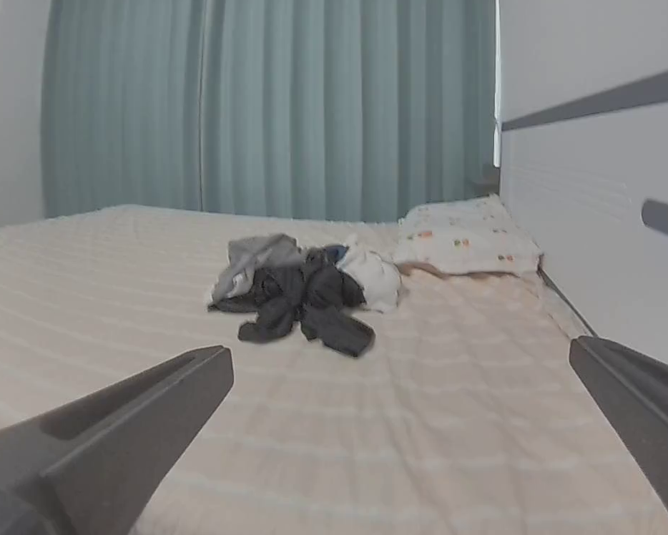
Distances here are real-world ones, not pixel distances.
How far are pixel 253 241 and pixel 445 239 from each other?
52.0 centimetres

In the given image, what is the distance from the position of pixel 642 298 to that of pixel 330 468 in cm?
45.9

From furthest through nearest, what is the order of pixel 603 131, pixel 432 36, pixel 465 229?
pixel 432 36 > pixel 465 229 > pixel 603 131

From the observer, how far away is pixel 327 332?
2.318 feet

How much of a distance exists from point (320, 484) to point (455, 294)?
1.887 feet

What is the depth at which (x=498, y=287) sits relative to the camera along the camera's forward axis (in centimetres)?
88.8

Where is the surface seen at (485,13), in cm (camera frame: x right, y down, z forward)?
(78.0, -129.4, 151.0)

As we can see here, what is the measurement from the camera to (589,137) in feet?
1.866

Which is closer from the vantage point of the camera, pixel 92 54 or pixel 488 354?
pixel 488 354

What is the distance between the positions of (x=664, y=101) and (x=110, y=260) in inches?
53.90

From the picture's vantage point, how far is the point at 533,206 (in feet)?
3.132

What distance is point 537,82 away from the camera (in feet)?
2.955

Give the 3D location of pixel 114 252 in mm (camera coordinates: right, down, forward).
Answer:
(-727, -17, 1170)

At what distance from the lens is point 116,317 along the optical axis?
766 mm

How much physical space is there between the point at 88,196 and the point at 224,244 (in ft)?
6.368

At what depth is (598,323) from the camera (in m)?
0.563

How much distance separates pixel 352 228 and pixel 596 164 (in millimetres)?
1061

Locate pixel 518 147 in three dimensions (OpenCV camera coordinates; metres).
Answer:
(0.627, -0.384, 1.109)

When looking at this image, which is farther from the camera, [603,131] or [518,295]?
[518,295]

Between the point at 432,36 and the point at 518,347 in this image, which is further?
the point at 432,36

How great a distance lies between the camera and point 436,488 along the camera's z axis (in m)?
0.381

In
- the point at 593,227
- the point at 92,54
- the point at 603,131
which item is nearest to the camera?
the point at 603,131

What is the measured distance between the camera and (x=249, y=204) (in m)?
2.189
